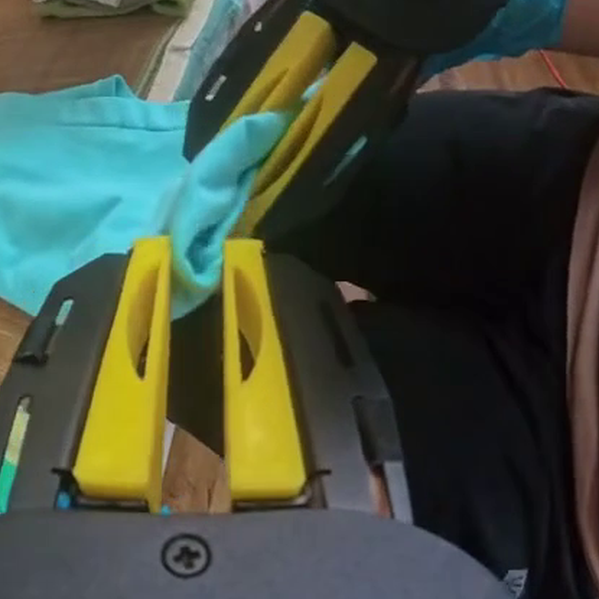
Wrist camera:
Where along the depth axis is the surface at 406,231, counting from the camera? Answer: 317 mm
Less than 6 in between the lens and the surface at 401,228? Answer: No
